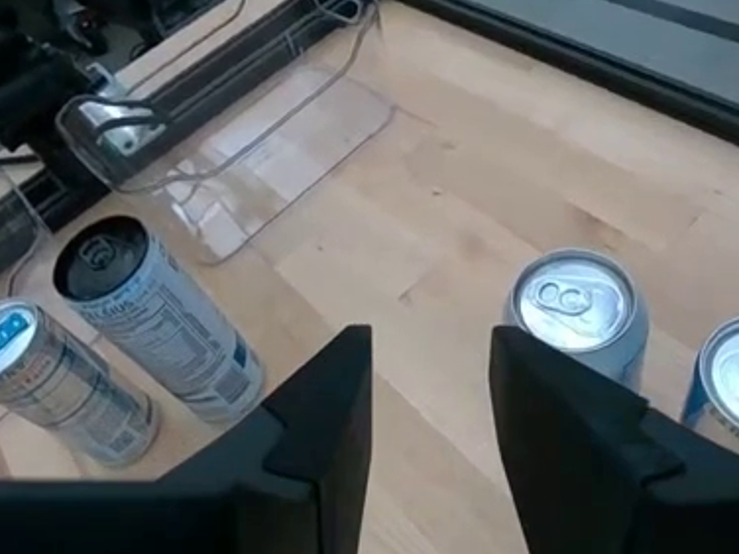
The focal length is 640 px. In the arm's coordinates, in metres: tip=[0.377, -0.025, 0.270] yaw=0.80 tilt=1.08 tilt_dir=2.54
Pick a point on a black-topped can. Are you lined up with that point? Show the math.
Black-topped can: pixel (124, 283)
Spot straight below the gripper: below the picture
Gap right in the picture ≈ -0.181 m
Gap up in the picture ≈ 0.131 m
Picture right, in the arm's axes = (cos(yaw), sin(yaw)) = (cos(0.80), sin(0.80)) = (0.697, 0.717)
Picture up, in the arm's axes = (-sin(yaw), cos(yaw)) = (-0.717, 0.697)
Move = gap right × picture right + gap up × picture up = -0.181 × (0.697, 0.717) + 0.131 × (-0.717, 0.697) = (-0.220, -0.038) m
Target = tip + move = (0.377, -0.025) + (-0.220, -0.038) = (0.157, -0.063) m
Length of the move = √((-0.220)² + (-0.038)²) = 0.223 m
Lined up (within 0.02 m)? 0.223 ≥ 0.02, so no
